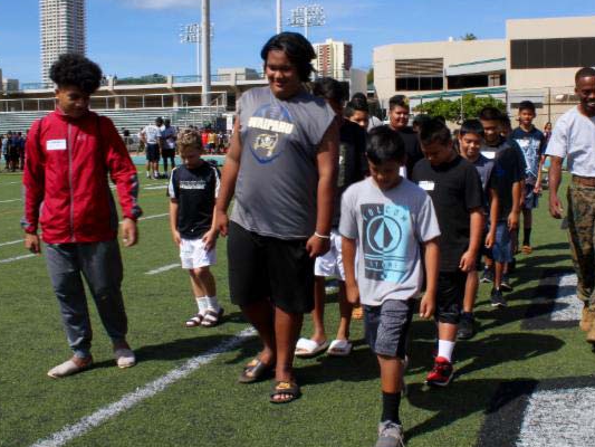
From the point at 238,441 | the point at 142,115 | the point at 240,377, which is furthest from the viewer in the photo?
the point at 142,115

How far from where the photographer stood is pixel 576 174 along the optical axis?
537 centimetres

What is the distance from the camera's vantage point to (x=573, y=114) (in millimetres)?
5455

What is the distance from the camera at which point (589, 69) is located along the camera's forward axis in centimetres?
512

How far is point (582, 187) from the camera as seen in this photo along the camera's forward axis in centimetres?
534

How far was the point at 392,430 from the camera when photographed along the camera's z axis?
3.62 meters

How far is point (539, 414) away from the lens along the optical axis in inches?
158

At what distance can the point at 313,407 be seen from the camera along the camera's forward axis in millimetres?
4211

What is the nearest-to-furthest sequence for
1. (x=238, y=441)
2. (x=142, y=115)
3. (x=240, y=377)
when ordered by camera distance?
(x=238, y=441)
(x=240, y=377)
(x=142, y=115)

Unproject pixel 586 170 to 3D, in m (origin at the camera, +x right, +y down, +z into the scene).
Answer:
(2.04, -0.37, 5.30)

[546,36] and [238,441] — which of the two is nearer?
[238,441]

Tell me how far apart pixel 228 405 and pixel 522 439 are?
1.59 meters

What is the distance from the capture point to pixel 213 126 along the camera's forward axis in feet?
124

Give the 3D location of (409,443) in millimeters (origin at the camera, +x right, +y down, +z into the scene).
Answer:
(540, 1057, 3712)

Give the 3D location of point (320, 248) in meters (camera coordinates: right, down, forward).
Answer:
(0.13, 0.13, 4.13)

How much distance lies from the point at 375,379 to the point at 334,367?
15.3 inches

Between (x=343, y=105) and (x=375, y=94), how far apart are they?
2440 inches

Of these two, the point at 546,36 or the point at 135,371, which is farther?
the point at 546,36

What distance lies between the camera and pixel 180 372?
4.89 meters

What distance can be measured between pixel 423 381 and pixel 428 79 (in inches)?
2396

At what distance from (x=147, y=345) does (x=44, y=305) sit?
5.62ft

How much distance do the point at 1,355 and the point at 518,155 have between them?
14.8 ft

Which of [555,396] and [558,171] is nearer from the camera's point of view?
[555,396]
